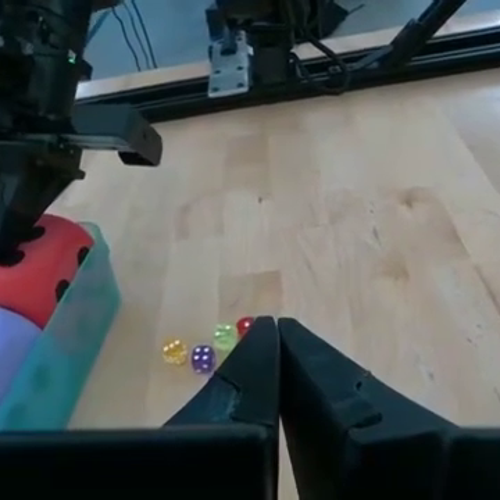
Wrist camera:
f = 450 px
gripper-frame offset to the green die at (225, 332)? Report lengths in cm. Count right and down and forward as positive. -1.7, 10.2, 17.9
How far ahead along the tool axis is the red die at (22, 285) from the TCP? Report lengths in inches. 6.0
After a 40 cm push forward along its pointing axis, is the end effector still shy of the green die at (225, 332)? no
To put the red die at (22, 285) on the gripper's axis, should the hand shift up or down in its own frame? down
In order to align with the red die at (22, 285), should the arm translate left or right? left
